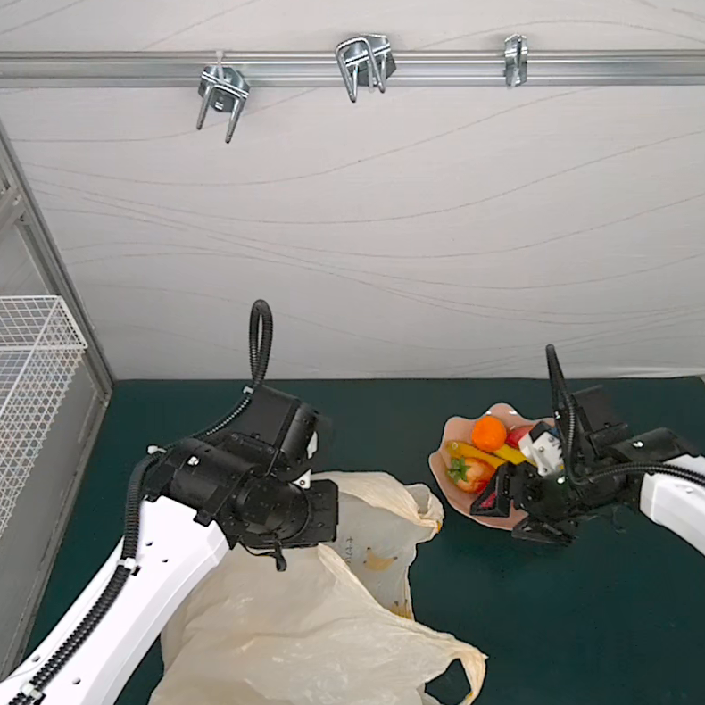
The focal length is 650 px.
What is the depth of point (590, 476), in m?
0.645
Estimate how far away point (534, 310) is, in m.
1.179
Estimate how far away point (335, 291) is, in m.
1.115
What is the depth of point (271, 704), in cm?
73.5
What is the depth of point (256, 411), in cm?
58.4
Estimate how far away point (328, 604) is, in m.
0.740
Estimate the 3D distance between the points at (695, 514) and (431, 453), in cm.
52.3
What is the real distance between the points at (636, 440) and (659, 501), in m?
0.071
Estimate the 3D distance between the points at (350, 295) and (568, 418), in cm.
53.2
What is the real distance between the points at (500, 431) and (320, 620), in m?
0.480
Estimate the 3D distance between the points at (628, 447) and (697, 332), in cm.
67.7
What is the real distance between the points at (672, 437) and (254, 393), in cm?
41.1
